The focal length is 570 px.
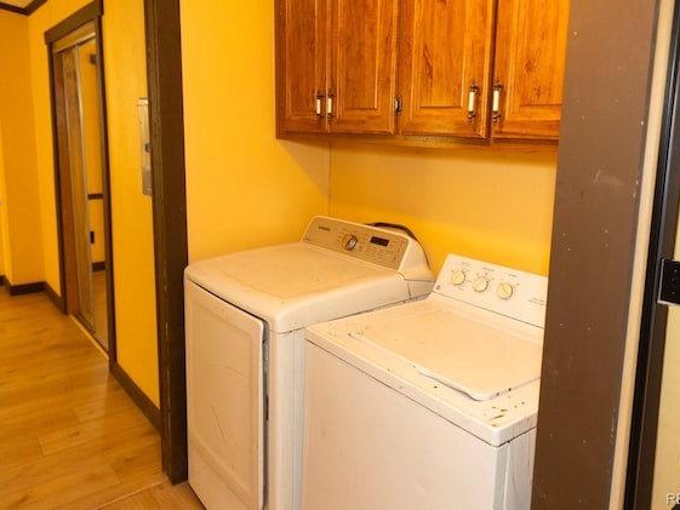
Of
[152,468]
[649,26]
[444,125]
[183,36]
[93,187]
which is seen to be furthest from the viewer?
[93,187]

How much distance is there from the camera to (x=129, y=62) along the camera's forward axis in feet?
8.06

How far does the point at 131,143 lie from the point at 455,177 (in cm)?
146

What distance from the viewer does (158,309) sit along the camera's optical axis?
87.9 inches

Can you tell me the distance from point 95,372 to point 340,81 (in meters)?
2.30

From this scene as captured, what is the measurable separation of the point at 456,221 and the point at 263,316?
798 mm

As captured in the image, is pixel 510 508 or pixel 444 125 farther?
pixel 444 125

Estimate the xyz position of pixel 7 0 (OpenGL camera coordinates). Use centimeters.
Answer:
(-231, 177, -400)

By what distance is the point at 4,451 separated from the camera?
8.19 ft

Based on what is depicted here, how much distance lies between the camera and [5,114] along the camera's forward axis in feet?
14.0

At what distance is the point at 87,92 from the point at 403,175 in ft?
8.14

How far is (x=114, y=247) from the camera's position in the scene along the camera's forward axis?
2939 millimetres

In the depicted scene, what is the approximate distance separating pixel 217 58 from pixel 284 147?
45 cm

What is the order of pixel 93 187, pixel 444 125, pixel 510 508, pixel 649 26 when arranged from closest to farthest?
pixel 649 26 < pixel 510 508 < pixel 444 125 < pixel 93 187

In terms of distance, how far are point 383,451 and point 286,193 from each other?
137 cm

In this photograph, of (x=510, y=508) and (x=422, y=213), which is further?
(x=422, y=213)

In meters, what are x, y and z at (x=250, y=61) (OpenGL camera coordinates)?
(-0.35, 0.76, -2.23)

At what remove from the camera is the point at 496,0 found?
1454 millimetres

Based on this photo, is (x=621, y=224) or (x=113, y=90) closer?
(x=621, y=224)

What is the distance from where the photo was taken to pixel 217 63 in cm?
215

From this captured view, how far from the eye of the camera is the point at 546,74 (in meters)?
1.36

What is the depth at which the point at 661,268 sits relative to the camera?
93 centimetres

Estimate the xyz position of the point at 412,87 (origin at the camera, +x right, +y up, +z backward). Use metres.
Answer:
(0.22, 0.51, -1.71)
